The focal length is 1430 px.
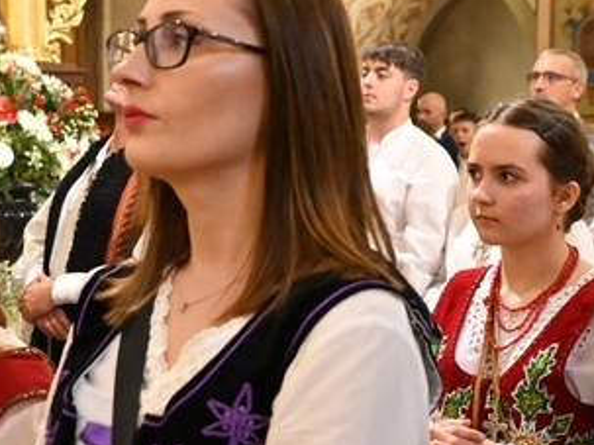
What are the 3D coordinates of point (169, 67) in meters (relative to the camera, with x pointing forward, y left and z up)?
(1.42, 0.12, 0.15)

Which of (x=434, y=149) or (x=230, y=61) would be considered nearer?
(x=230, y=61)

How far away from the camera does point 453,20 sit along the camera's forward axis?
44.4ft

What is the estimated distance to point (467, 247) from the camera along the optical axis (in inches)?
160

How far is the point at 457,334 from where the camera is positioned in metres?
2.65

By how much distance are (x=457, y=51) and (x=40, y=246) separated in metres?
9.90

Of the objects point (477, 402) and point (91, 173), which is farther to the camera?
point (91, 173)

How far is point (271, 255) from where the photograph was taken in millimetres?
1433

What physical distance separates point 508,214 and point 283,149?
1218 mm

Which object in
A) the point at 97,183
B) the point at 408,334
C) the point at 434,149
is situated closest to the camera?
the point at 408,334

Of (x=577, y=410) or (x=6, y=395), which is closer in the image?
(x=6, y=395)

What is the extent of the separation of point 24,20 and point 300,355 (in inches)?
233

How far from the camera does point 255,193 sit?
1464mm

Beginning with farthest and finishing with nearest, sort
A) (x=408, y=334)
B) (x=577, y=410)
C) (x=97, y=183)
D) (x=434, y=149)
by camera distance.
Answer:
(x=434, y=149) > (x=97, y=183) > (x=577, y=410) > (x=408, y=334)

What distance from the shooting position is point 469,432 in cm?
235

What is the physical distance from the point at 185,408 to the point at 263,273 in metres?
0.15

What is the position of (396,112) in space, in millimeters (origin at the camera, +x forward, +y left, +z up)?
(5437, -379, 415)

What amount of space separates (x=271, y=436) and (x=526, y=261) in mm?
1367

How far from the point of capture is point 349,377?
1304 mm

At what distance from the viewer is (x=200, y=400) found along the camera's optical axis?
54.2 inches

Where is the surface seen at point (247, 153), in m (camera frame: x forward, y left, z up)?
(1.45, 0.05, 0.07)

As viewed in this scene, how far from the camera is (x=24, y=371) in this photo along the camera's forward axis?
2.04m

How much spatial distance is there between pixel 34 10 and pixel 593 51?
15.3ft
